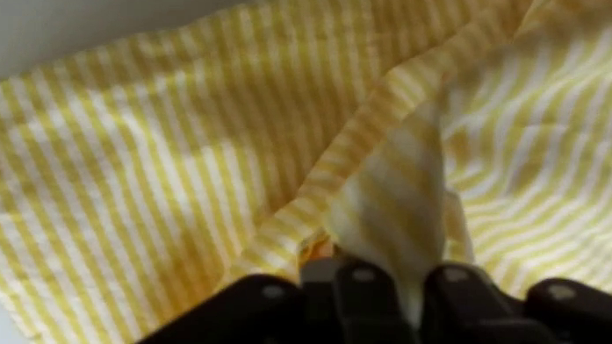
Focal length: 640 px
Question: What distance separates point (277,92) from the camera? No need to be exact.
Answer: Approximately 253 mm.

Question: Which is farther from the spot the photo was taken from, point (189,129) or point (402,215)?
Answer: Point (189,129) is more distant.

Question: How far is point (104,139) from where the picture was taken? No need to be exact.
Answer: It's about 245 mm away.

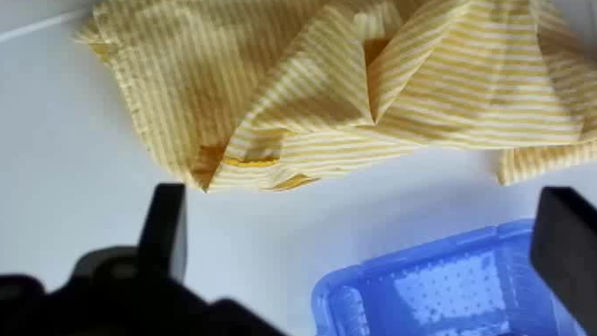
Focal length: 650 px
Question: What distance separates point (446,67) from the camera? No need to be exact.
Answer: Approximately 546 mm.

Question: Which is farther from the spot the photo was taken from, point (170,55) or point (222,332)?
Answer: Point (170,55) is more distant.

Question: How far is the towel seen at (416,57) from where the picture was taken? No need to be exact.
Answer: It's about 539 mm away.

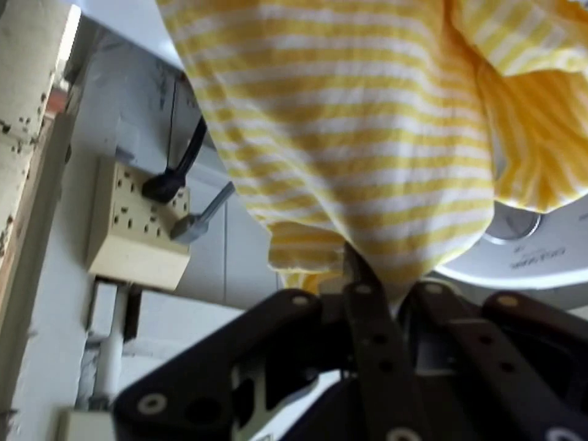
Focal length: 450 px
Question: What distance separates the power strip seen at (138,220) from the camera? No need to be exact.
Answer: Approximately 395 mm.

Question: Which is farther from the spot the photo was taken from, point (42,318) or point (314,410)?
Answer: Point (42,318) is more distant.

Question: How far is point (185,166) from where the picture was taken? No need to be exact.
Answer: It's about 413 mm away.

